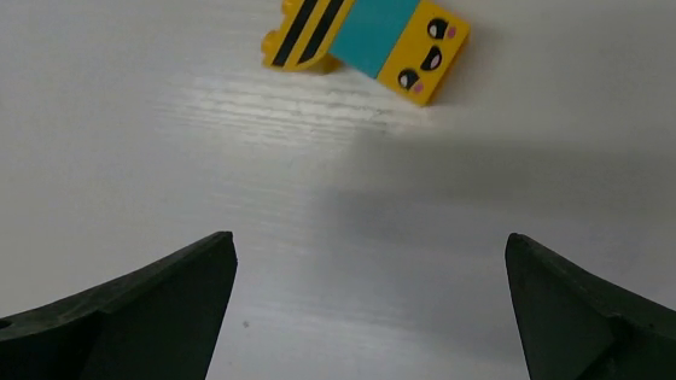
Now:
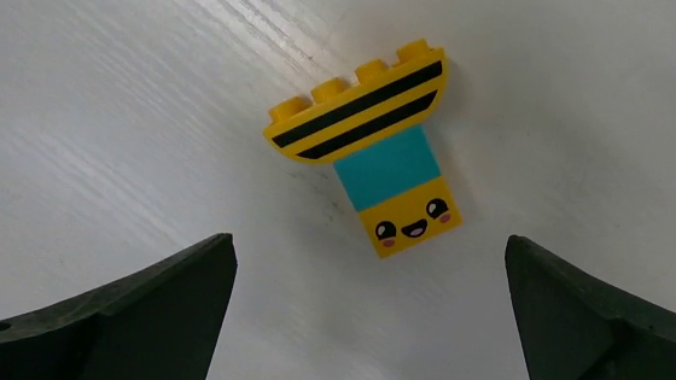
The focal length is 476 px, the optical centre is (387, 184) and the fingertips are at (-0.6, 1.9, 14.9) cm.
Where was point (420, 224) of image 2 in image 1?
[434, 52]
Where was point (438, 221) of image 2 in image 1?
[447, 38]
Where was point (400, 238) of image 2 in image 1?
[424, 77]
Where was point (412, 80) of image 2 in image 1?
out of view
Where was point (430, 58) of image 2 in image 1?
out of view
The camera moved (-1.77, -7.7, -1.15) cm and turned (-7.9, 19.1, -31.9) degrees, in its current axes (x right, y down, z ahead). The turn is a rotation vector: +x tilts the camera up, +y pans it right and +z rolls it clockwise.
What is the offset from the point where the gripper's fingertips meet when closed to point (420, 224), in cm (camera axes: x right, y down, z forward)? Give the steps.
In image 1: (434, 52)
Lens distortion: small
Corrected for the turn = (434, 52) rotated by (7.9, -19.1, 31.9) degrees = (365, -15)
Disparity in y = -15 − 224 = -239 px
Pixels from centre = -15 − 184 = -199 px
Depth = (focal length × move down − pixels from centre × move ahead) ÷ disparity = (476 × (-7.7) − (-199) × (-1.15)) ÷ (-239) = (-3665.2 − 228.85) ÷ (-239) = -3894.05 ÷ (-239) = 16.3 cm
Right of the camera = (x − centre x) × depth ÷ focal length = (420 − 387) × 16.3 ÷ 476 = 1.1 cm
Down from the camera = (y − centre y) × depth ÷ focal length = (224 − 184) × 16.3 ÷ 476 = 1.4 cm
From the fingertips = (right, down, depth) − fingertips = (1.1, 1.4, 16.3) − (-0.6, 1.9, 14.9) = (1.7, -0.5, 1.4) cm
Would closing now pinch that exact spot? maybe
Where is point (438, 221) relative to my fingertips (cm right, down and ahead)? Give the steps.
In image 1: (447, 38)
Lens distortion: small
Corrected for the turn = (447, 38) rotated by (7.9, -19.1, 31.9) degrees = (384, -19)
Disparity in y = -19 − 221 = -240 px
Pixels from centre = -19 − 184 = -203 px
Depth = (focal length × move down − pixels from centre × move ahead) ÷ disparity = (476 × (-7.7) − (-203) × (-1.15)) ÷ (-240) = (-3665.2 − 233.45) ÷ (-240) = -3898.65 ÷ (-240) = 16.2 cm
Right of the camera = (x − centre x) × depth ÷ focal length = (438 − 387) × 16.2 ÷ 476 = 1.7 cm
Down from the camera = (y − centre y) × depth ÷ focal length = (221 − 184) × 16.2 ÷ 476 = 1.3 cm
From the fingertips = (right, down, depth) − fingertips = (1.7, 1.3, 16.2) − (-0.6, 1.9, 14.9) = (2.3, -0.6, 1.3) cm
Would closing now pinch that exact spot? maybe
